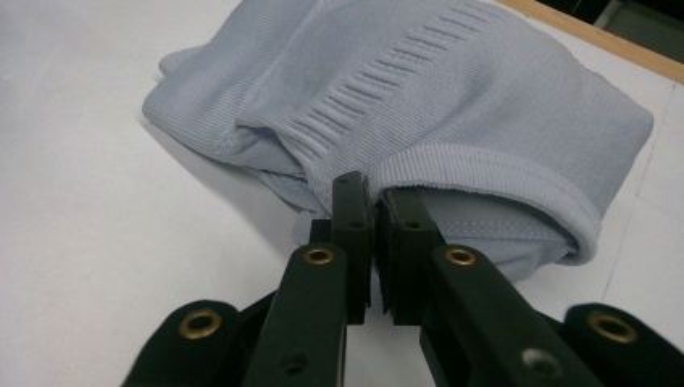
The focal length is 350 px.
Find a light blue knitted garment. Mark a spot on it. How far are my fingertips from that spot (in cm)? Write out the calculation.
Where the fingertips would meet: pixel (369, 213), depth: about 11.2 cm
Light blue knitted garment: pixel (418, 92), depth: about 9.7 cm
Forward = object depth - fingertip depth = 9.7 - 11.2 = -1.5 cm
Right of the fingertips: about 1.3 cm
Down from the fingertips: about -3.4 cm
Straight-line distance = sqrt(forward^2 + right^2 + down^2) = sqrt((-1.5)^2 + 1.3^2 + (-3.4)^2) = 3.9 cm
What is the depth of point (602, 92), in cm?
11.1
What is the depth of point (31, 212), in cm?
12.9
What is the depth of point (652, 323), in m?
0.137
